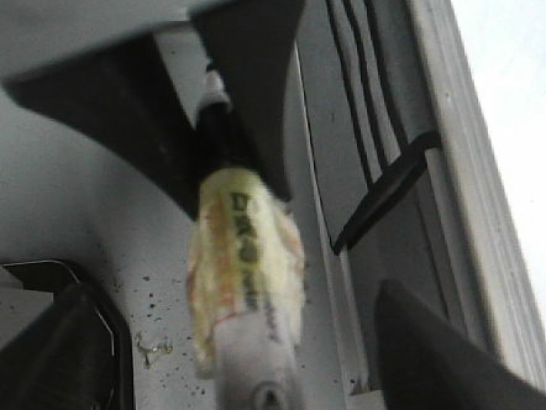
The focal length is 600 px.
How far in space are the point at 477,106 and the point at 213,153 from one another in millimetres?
181

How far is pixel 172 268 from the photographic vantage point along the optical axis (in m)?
1.07

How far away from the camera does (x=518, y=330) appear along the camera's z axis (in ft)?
0.84

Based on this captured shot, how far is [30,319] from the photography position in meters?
0.77

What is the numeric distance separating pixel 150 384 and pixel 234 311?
953 millimetres

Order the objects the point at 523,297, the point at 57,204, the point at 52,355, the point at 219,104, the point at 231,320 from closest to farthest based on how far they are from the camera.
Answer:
the point at 52,355
the point at 231,320
the point at 219,104
the point at 523,297
the point at 57,204

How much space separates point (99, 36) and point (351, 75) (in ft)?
1.53

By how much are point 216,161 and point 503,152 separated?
17.5 centimetres

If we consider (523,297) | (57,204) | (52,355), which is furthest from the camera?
(57,204)

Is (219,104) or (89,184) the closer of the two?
(219,104)

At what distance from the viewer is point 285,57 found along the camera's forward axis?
119 mm

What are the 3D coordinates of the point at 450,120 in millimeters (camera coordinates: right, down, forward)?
(83, -40, 289)

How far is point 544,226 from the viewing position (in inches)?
10.16

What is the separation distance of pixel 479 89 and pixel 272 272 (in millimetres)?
206

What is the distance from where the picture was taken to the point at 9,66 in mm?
70

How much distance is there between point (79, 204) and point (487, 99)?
3.079 ft

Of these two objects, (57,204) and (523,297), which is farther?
(57,204)

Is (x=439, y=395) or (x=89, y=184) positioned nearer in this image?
(x=439, y=395)

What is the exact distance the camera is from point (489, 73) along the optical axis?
0.29m

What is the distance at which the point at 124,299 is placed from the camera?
1.04 metres

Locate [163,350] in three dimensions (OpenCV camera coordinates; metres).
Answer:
(-0.183, 0.241, 1.023)

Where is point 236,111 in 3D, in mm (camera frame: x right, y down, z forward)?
(-8, -20, 128)

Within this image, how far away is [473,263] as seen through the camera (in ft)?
0.90
